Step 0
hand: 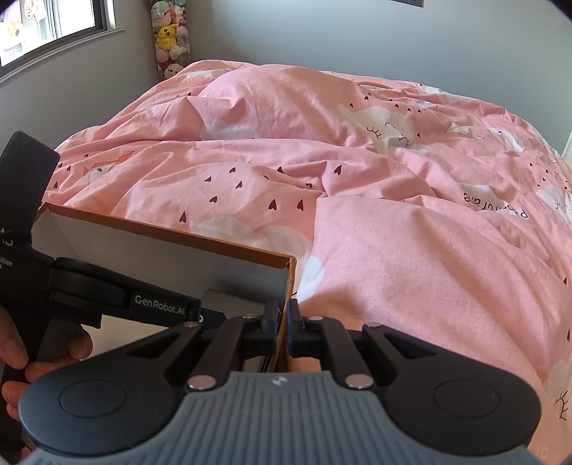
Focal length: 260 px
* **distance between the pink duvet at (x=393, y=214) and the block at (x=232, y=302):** 167 millimetres
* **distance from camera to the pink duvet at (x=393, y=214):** 235 millimetres
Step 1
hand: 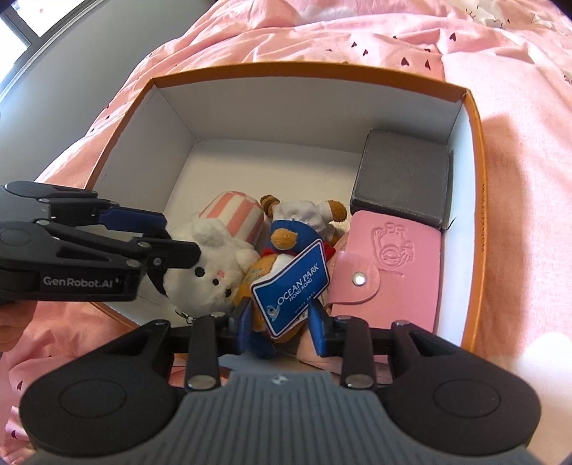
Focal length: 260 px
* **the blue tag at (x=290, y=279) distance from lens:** 160 millimetres
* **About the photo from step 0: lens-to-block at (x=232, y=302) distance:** 229 millimetres
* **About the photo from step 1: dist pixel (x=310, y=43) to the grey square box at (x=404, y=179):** 290 millimetres
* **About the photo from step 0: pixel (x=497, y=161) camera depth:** 458 millimetres
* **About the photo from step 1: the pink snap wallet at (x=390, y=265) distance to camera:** 170 millimetres
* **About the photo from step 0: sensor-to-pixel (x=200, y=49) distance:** 1586 millimetres
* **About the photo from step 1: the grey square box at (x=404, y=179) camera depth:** 184 millimetres
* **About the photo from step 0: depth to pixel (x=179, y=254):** 219 millimetres
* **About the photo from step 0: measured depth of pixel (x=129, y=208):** 344 millimetres
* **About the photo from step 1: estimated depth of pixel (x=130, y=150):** 228 millimetres
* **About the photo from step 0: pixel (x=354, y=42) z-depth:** 1317 millimetres
